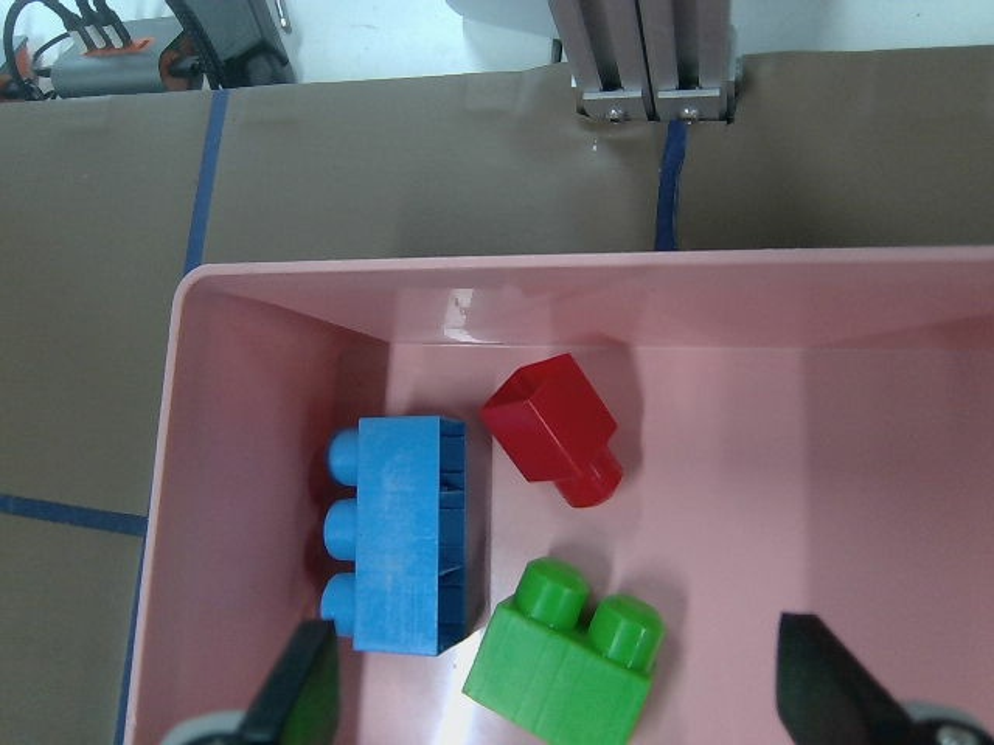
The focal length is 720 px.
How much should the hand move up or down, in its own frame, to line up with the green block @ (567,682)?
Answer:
Down: 67 millimeters
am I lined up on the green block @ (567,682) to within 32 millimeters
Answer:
No
